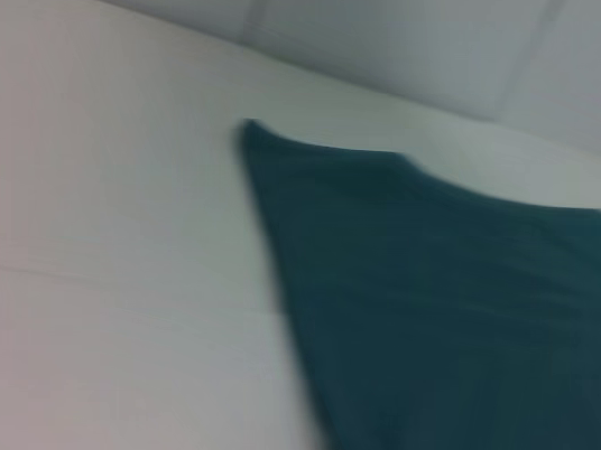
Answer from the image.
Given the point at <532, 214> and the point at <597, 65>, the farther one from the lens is the point at <597, 65>.
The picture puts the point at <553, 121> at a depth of 39.9 inches.
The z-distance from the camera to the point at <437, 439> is 13.0 inches.
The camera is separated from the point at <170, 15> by 32.2 inches.
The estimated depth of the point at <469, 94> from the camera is 37.7 inches.
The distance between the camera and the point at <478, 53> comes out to 36.4 inches.
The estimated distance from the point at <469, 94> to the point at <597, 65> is 7.6 inches.
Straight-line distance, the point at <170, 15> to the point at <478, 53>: 16.1 inches.
